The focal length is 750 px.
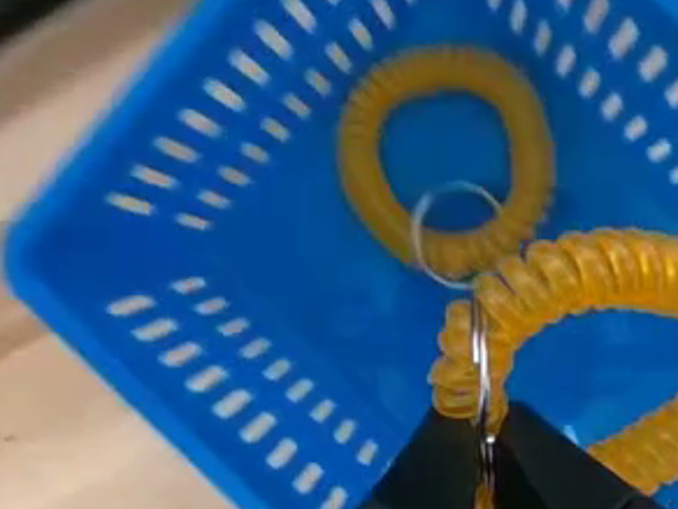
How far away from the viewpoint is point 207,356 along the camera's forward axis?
0.515 ft

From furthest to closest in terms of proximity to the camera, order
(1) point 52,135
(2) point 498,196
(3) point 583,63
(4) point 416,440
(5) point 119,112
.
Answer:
(1) point 52,135
(2) point 498,196
(3) point 583,63
(5) point 119,112
(4) point 416,440

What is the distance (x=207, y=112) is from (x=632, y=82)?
0.269 feet

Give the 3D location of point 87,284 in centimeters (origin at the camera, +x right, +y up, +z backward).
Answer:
(-4.6, -0.6, -14.6)

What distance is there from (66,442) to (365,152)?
0.354 feet

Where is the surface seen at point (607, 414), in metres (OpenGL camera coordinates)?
(0.065, -0.039, -0.174)

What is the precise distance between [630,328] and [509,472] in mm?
106

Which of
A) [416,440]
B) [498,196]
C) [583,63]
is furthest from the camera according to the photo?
[498,196]

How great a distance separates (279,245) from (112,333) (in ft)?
0.178

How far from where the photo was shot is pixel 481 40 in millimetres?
172

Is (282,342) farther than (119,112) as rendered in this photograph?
Yes

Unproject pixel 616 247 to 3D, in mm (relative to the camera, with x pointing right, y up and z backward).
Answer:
(37, 1, -96)

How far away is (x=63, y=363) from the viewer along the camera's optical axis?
19.8 cm

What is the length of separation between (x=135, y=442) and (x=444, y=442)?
0.128m

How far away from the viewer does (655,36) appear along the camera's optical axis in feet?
0.407

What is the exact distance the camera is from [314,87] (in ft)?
0.557

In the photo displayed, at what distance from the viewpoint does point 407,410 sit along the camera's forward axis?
0.182 metres

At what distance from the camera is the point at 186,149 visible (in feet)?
0.499

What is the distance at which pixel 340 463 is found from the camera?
15.8 cm

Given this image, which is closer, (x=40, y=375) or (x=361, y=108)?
(x=361, y=108)

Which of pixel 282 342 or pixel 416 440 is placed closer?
pixel 416 440

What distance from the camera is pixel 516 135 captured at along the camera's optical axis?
168mm

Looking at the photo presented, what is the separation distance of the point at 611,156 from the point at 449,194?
3.8cm
